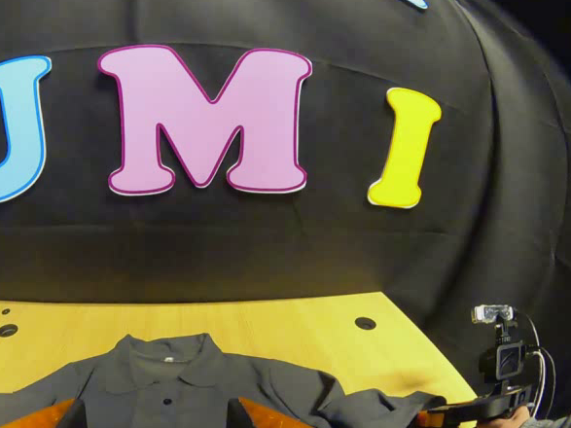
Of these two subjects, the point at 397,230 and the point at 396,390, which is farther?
the point at 397,230

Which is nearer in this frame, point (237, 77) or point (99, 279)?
point (237, 77)

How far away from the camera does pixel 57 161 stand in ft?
1.382

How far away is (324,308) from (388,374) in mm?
258

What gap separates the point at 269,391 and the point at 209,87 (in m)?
0.567

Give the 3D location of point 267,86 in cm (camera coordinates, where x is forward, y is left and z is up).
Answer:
(48.4, 1.0, 24.0)

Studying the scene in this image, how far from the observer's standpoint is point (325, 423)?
378 mm

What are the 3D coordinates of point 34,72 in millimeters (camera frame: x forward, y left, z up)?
(343, 362, 298)

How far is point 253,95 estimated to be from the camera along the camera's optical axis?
0.484 m

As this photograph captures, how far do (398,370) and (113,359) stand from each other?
0.571 m

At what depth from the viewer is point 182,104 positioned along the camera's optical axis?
455mm

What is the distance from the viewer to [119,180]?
472 millimetres

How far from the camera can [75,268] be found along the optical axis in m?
0.527

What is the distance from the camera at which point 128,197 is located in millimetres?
496

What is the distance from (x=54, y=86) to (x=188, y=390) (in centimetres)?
62.8

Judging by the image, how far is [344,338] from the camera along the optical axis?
630 millimetres

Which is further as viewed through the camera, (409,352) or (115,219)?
(409,352)
